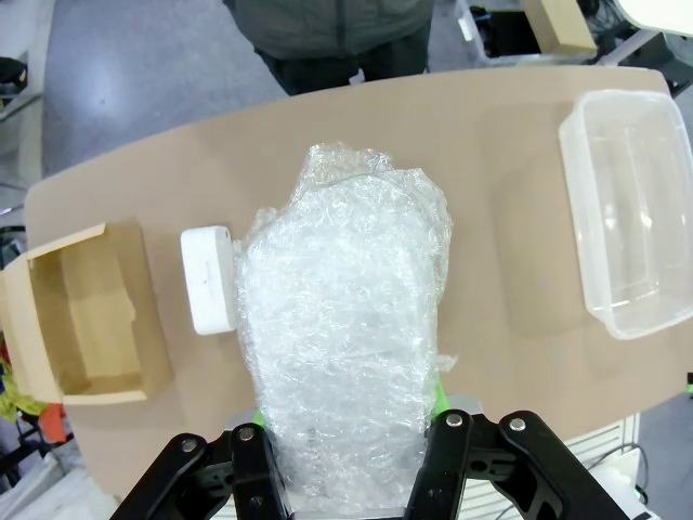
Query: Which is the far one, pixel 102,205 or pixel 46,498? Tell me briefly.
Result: It's pixel 46,498.
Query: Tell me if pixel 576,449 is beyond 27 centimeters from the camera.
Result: Yes.
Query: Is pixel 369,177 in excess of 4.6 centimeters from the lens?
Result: Yes.
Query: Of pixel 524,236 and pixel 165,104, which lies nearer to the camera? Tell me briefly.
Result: Pixel 524,236 is closer.
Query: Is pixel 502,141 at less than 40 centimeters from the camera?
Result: No.
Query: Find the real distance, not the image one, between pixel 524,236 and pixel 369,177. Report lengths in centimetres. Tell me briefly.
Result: Approximately 47.8 centimeters.
